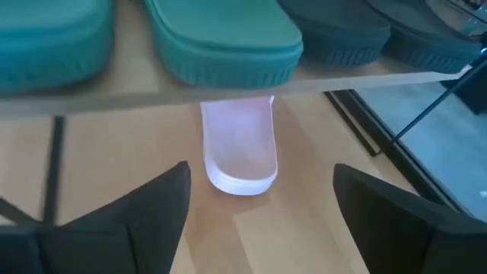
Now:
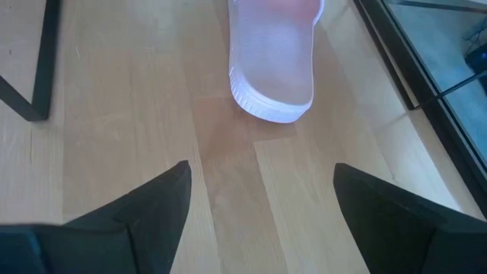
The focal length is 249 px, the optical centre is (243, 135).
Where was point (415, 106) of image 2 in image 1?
[377, 152]
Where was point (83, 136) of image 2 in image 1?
hidden
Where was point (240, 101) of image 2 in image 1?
[216, 183]
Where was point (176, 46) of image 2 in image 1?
[159, 145]
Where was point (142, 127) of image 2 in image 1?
hidden
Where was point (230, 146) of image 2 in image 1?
[213, 224]
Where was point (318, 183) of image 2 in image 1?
[295, 243]
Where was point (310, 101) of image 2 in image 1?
[274, 172]
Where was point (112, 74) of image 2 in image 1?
[108, 180]
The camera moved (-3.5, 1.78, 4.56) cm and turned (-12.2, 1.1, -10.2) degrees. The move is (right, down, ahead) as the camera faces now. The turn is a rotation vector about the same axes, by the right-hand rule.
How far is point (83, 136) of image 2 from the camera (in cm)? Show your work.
Match in image 1: hidden, so can't triangulate
Depth ≈ 17.9 cm
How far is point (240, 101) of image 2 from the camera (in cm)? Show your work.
Match in image 1: (216, 183)
Lens distortion: small
Corrected for the turn = (216, 183) rotated by (12.2, -1.1, 10.2) degrees = (208, 124)
Disparity in x = 208 - 240 = -32 px
Pixels from centre = 208 - 243 = -35 px
Depth = (focal length * move right - pixels from centre * move ahead) / disparity = (249 * (-3.5) - (-35) * 4.56) / (-32) = (-871.5 - (-159.6)) / (-32) = -711.9 / (-32) = 22.2 cm
